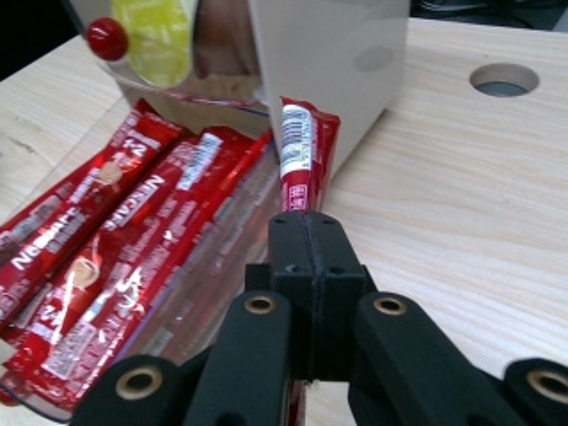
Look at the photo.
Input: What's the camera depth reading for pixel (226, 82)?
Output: 172 mm
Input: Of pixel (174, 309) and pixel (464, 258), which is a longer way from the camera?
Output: pixel (464, 258)
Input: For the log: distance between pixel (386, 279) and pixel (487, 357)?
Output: 61 mm
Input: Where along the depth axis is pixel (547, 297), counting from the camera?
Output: 204 mm
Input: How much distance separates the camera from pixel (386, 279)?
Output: 224 mm
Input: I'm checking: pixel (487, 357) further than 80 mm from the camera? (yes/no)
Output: yes
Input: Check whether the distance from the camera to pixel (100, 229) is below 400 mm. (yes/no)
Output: yes
